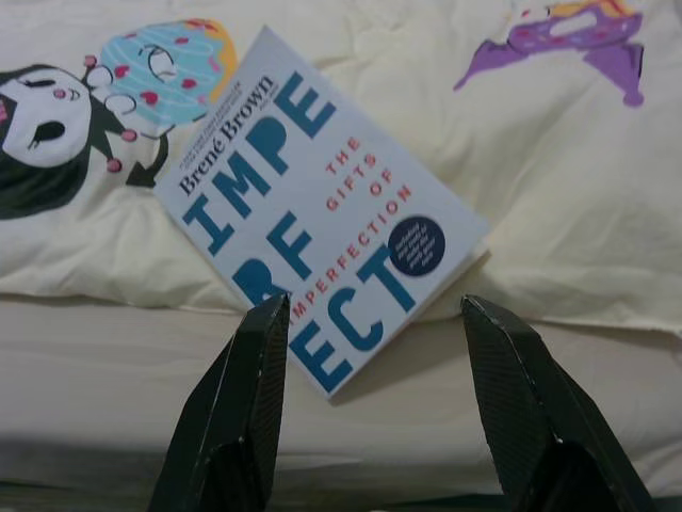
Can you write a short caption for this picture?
A copy of Brené Brown's "The Gifts of Imperfection" lies on cartoon-print bedding in front of a robot gripper.

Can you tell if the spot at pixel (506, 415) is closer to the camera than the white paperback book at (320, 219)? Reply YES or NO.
YES

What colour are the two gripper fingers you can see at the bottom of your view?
The gripper fingers are black.

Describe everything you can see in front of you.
A book with a pale cover and large blue and small red lettering lies at an angle on cream fabric printed with cartoon characters. Plain, pale fabric runs below it. My two dark gripper fingers reach in from the bottom of the view, one on the left and one on the right.

